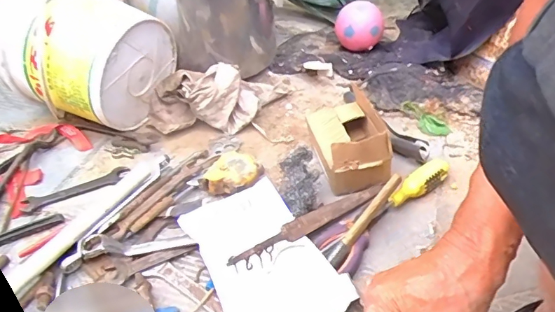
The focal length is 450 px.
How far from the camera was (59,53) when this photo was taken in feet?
1.907

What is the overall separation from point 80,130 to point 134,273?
278mm

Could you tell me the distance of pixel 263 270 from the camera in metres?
0.473

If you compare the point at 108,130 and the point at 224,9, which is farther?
the point at 224,9

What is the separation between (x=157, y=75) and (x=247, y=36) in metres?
0.218

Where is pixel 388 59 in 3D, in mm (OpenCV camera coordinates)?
(203, -176, 827)

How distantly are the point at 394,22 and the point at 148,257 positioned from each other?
756 millimetres

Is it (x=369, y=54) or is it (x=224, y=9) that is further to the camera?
(x=369, y=54)

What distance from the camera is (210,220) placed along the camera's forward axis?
0.500m

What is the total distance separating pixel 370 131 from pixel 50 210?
1.415ft

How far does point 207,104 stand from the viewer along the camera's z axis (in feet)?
2.168

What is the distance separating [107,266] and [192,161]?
185mm

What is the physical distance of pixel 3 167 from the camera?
0.600 m

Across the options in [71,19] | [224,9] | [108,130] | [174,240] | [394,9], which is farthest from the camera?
[394,9]

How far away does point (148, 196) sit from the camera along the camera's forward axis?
563 millimetres

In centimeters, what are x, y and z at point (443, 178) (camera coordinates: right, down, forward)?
(22.0, 2.9, 59.8)

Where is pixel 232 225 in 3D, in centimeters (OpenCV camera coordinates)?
(-5.0, 7.7, 49.9)

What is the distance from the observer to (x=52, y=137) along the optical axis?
0.646 meters

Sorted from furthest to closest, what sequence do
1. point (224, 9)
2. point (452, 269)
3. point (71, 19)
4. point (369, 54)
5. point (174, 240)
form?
point (369, 54) > point (224, 9) > point (71, 19) > point (174, 240) > point (452, 269)

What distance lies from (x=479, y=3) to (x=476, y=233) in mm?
486

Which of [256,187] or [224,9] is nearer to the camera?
[256,187]

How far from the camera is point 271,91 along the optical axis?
74.7 centimetres

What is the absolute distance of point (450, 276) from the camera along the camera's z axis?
0.299 metres
